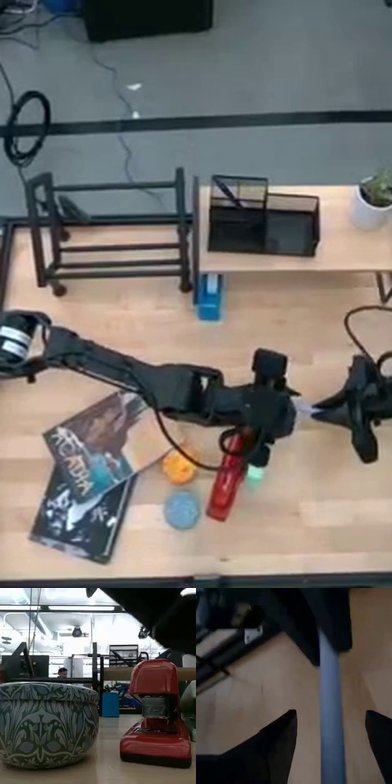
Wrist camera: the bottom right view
I need to know: is the spot at pixel (313, 663) nearer the camera than the spot at pixel (334, 771) is? (Y/N) Answer: N
At what distance from the camera does the rod at (328, 697) appear? Tell me briefly. Answer: The rod at (328, 697) sits about 0.087m away.
From this vantage point, how far off is the spot at pixel (351, 763)? Tell me briefly. Answer: 0.195m.
Camera-to-spot at pixel (285, 626) range? Tell me briefly. Answer: Its depth is about 0.112m.
From this vantage point, how far off is the spot at pixel (218, 727)? Tell me briefly. Answer: Roughly 0.369m from the viewpoint.
I'd like the distance from the camera to the spot at pixel (315, 703). Tell me briefly. Answer: It's roughly 0.258m from the lens.
